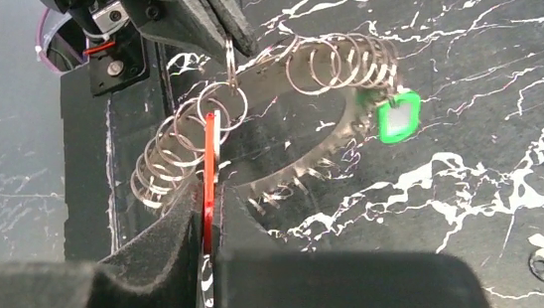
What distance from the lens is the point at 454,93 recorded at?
0.350 meters

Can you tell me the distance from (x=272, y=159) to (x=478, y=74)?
0.177m

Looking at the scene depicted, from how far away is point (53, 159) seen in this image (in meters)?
0.435

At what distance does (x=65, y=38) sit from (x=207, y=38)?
17.27 inches

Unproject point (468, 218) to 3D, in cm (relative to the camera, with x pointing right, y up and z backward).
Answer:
(13.4, -4.4, -31.0)

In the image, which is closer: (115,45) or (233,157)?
(233,157)

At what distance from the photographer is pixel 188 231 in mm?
96

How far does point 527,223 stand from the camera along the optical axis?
29.9 centimetres

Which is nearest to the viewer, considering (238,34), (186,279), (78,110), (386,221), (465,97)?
(186,279)

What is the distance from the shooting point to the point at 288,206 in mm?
347

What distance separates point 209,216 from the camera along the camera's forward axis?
118 mm

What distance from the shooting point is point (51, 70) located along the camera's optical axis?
1.636 feet

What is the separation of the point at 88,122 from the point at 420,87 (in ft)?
1.074

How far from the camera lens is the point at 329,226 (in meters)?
0.332

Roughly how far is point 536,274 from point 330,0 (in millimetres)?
287

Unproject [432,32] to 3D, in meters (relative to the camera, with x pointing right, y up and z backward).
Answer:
(0.136, 0.105, -0.378)

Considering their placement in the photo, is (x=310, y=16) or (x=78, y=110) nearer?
(x=310, y=16)

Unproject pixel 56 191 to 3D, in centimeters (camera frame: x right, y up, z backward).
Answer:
(-21.8, -3.8, -41.6)

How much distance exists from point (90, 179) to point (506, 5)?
0.404 m

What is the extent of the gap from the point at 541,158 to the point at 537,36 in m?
0.105

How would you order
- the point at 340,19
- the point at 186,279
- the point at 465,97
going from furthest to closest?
the point at 340,19, the point at 465,97, the point at 186,279

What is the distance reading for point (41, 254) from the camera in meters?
0.389

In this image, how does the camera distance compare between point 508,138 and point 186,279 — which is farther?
point 508,138
